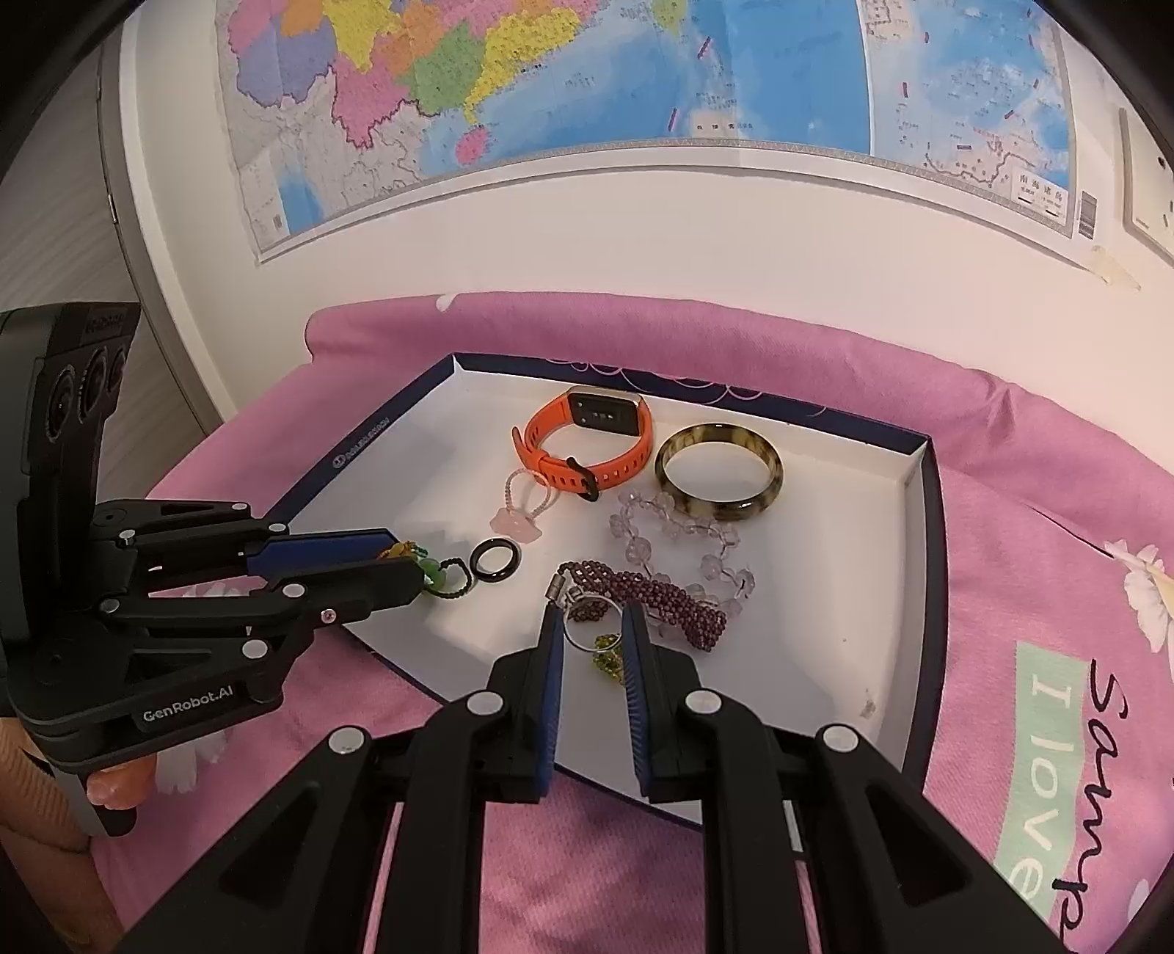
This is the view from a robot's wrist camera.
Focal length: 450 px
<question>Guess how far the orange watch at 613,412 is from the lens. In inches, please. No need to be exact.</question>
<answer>9 inches</answer>
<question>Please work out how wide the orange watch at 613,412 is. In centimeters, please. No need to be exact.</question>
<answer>6 centimeters</answer>
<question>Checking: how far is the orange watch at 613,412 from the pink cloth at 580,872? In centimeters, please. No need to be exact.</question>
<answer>21 centimeters</answer>
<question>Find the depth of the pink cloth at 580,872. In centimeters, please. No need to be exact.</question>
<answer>11 centimeters</answer>
